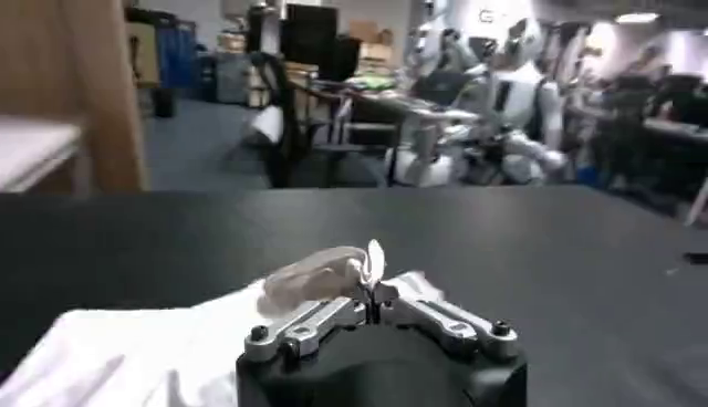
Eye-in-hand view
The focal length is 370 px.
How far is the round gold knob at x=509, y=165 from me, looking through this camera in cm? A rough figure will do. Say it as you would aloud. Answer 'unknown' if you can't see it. unknown
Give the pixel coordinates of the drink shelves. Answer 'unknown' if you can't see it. unknown
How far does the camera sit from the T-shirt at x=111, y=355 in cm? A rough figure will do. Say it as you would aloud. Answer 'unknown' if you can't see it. Twenty-eight centimetres
